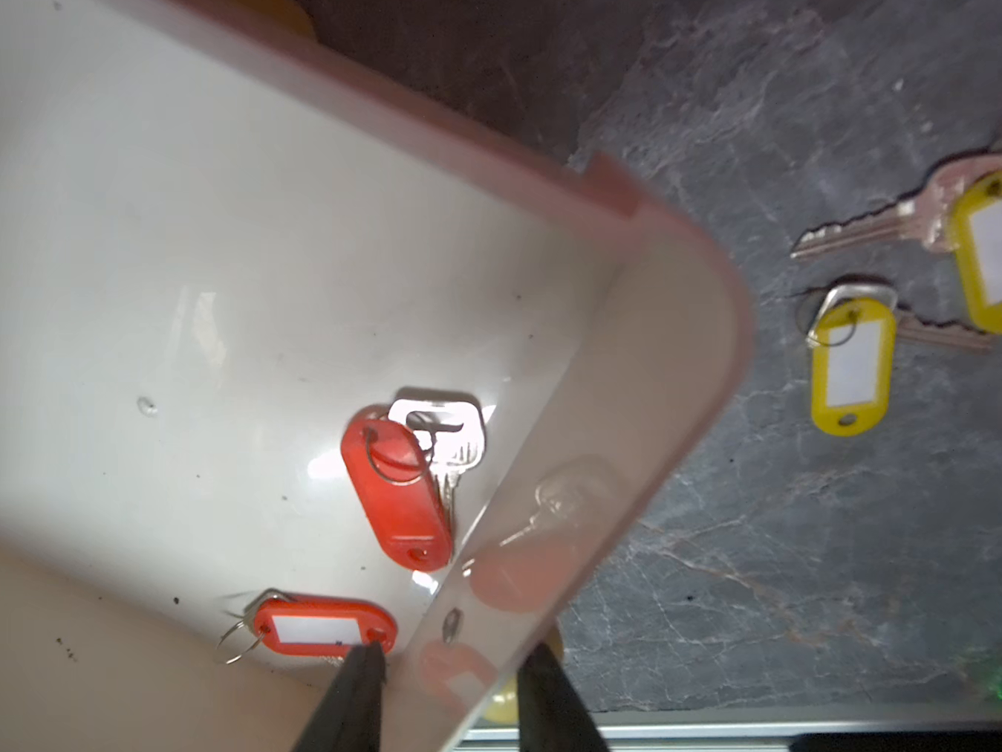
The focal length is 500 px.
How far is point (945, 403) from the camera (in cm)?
17.1
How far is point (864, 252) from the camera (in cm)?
15.7
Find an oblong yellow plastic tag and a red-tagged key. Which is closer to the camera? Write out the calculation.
Oblong yellow plastic tag: pixel (854, 336), depth ≈ 16.5 cm
Red-tagged key: pixel (384, 460), depth ≈ 13.0 cm
Comparison: 13.0 < 16.5
Closer to the camera: red-tagged key
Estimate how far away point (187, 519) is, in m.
0.156
